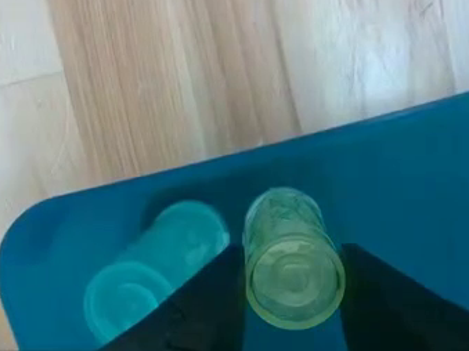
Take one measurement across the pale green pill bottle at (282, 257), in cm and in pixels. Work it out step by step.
True size ≈ 2.0 cm
Edge pixels: (245, 260), (339, 255)
Size in the image = √((339 − 245)² + (260 − 255)²) = 94 px
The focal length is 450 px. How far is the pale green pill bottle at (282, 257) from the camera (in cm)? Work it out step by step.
Depth = focal length × true size ÷ size in the image = 450 × 2.0 ÷ 94 = 9.6 cm
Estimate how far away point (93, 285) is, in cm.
10.1
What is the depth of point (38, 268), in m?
0.17
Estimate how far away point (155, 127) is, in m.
0.16
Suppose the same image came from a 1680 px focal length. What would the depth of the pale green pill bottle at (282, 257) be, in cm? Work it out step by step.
Depth = focal length × true size ÷ size in the image = 1680 × 2.0 ÷ 94 = 35.7 cm
